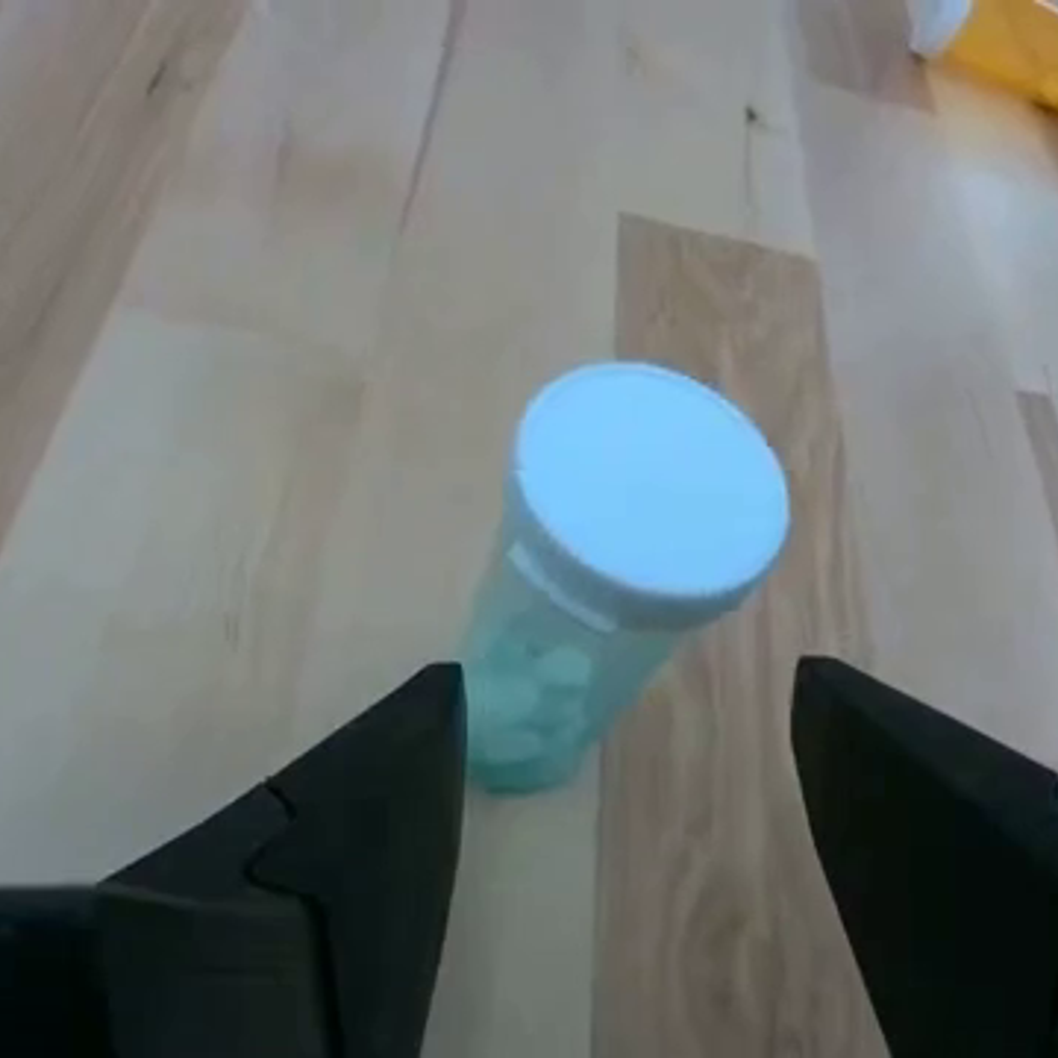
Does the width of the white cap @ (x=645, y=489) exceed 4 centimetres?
No.
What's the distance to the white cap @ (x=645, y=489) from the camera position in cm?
8.4 centimetres.
